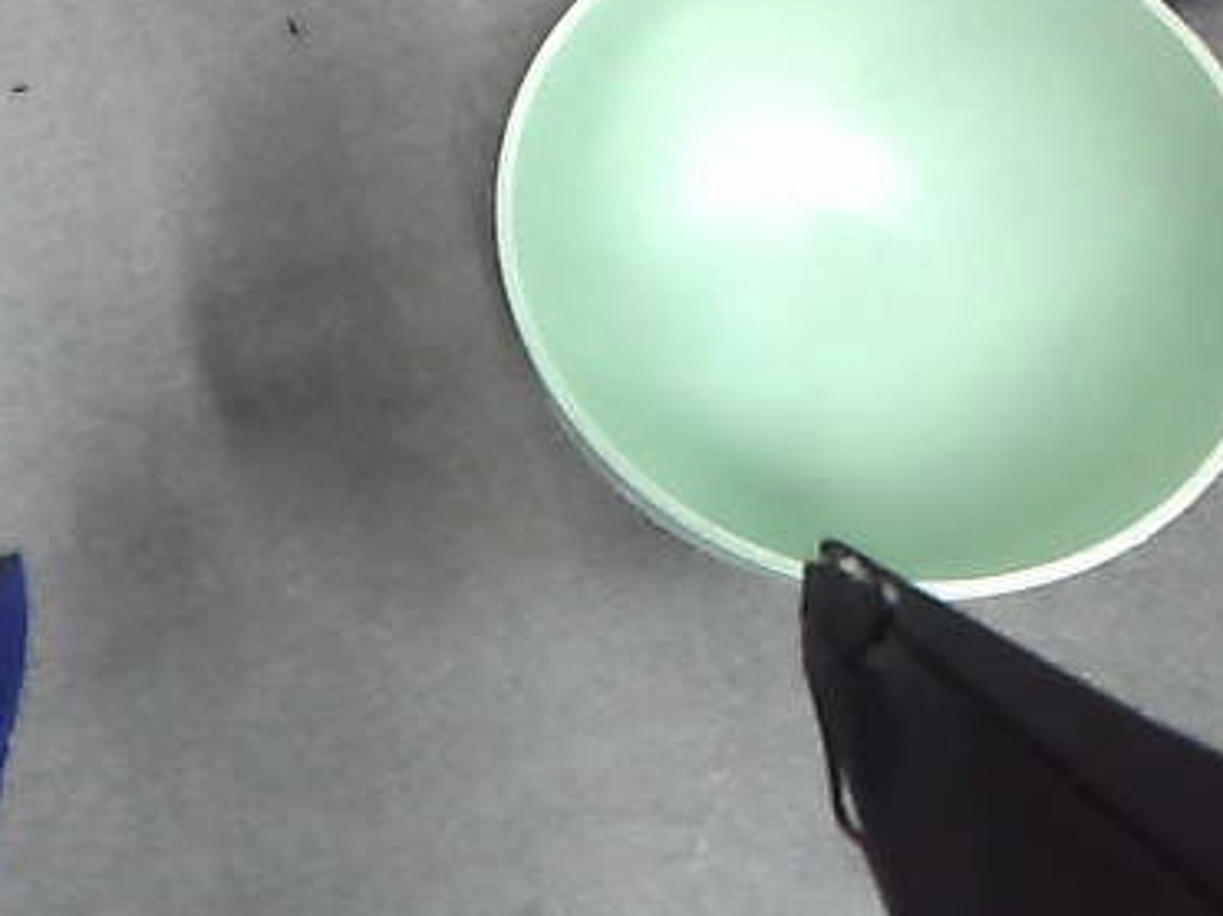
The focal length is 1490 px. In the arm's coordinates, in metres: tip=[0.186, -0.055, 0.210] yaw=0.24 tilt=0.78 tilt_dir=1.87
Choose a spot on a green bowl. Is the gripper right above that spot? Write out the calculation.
Green bowl: pixel (894, 219)
Spot straight below the gripper: (478, 812)
Gap right in the image ≈ 0.102 m
Gap up in the image ≈ 0.131 m
Image right, in the arm's axes = (cos(yaw), sin(yaw)) = (cos(0.24), sin(0.24)) = (0.971, 0.238)
Image up, in the arm's axes = (-sin(yaw), cos(yaw)) = (-0.238, 0.971)
Move = gap right × image right + gap up × image up = 0.102 × (0.971, 0.238) + 0.131 × (-0.238, 0.971) = (0.068, 0.151) m
Target = tip + move = (0.186, -0.055) + (0.068, 0.151) = (0.254, 0.096) m
Length of the move = √(0.068² + 0.151²) = 0.166 m
Lined up (within 0.02 m)? 0.166 ≥ 0.02, so no
